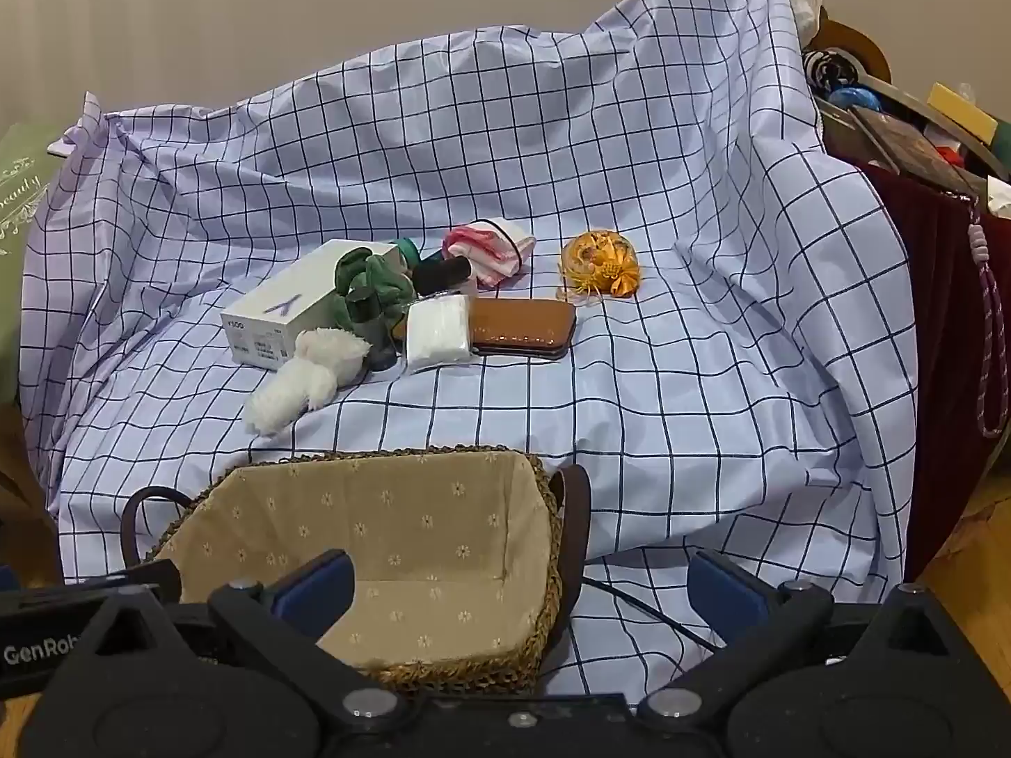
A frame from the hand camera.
width of the orange tasselled pouch in scene - 81 millimetres
the white box at [297, 307] to the dark red cloth at [965, 331] dist - 540 millimetres
dist the dark bottle at [370, 324] to the brown wallet at [523, 324] - 127 millimetres
the white packet vs the orange tasselled pouch closest - the white packet
